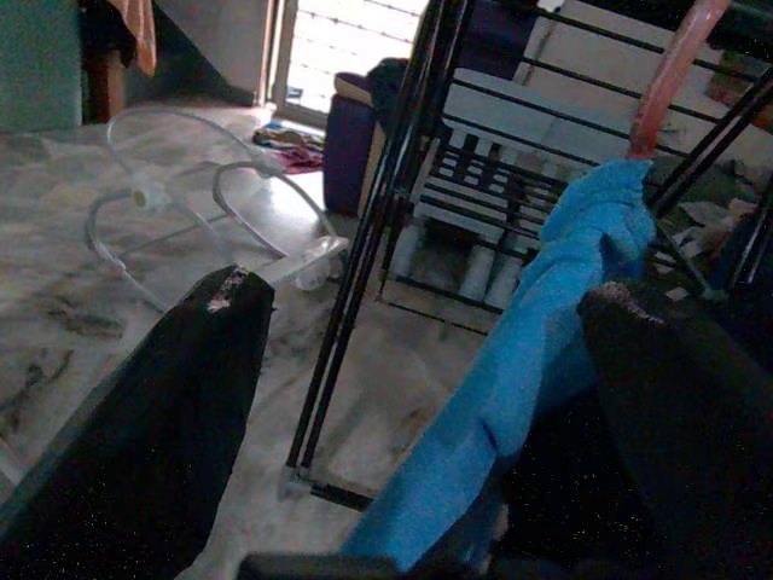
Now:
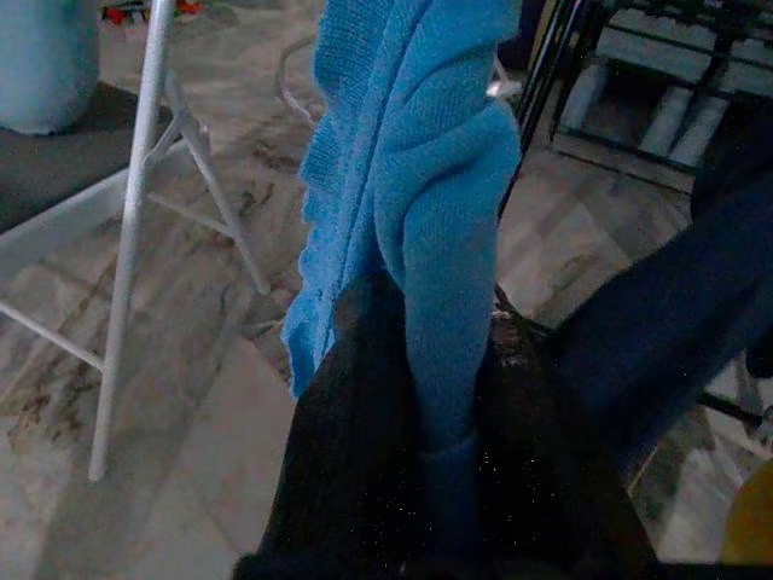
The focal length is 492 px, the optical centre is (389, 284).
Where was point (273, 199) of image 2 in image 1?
[70, 372]
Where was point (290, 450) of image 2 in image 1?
on the gripper
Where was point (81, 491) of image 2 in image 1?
out of view
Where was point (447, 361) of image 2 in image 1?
moved
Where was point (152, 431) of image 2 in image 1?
out of view
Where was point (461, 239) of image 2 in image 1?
moved
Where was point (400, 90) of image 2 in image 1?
moved
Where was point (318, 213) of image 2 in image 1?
moved
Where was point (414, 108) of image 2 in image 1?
moved
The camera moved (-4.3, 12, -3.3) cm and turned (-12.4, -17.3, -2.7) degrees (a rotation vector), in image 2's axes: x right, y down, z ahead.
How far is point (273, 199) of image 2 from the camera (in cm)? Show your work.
Same point in image 1: (70, 372)
Lens distortion: small
Without the rotation = (70, 372) rotated by (12.4, 17.3, 2.7) degrees = (253, 250)
Shift in y = 250 - 199 = 51 px
Pixels from centre = 250 - 284 = -34 px
Depth = (focal length · move down - pixels from centre · move ahead) / shift = (492 · 12 - (-34) · (-3.3)) / 51 = (5904 - 112.2) / 51 = 5791.8 / 51 = 113.6 cm
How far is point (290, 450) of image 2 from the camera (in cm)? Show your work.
Same point in image 1: it moves with the camera, so can't triangulate
Estimated depth ≈ 5.7 cm
